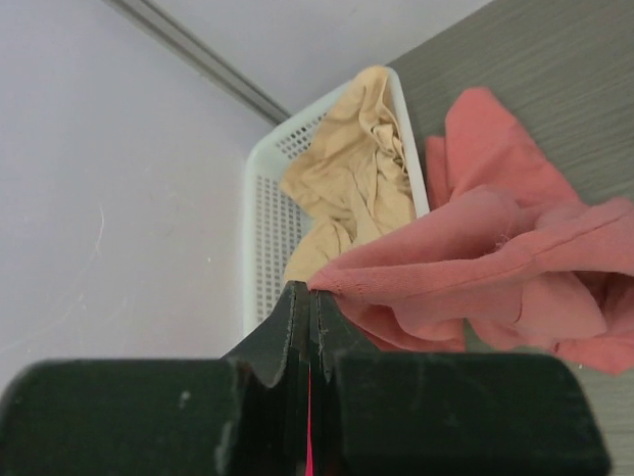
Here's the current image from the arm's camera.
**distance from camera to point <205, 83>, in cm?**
It's about 59.4 centimeters away.

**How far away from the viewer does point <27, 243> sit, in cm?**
It's 34.5 centimeters away.

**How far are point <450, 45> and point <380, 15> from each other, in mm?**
Close to 110 millimeters.

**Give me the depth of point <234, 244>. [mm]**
Approximately 550 millimeters.

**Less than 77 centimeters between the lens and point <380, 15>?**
yes

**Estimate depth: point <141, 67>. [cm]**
50.3 centimeters from the camera.

